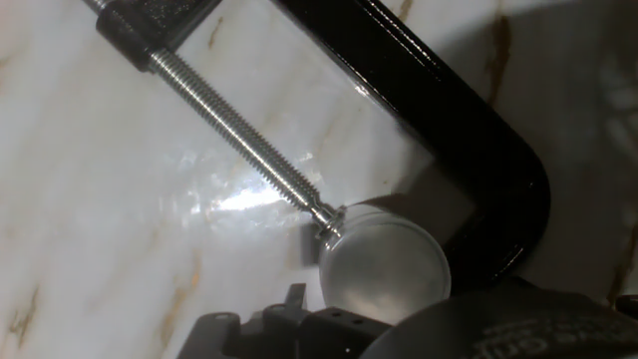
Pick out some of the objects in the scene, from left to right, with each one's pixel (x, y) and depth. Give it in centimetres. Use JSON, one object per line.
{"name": "translucent white round container", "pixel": [382, 265], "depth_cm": 23.0}
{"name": "black C-clamp", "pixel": [507, 182], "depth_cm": 28.9}

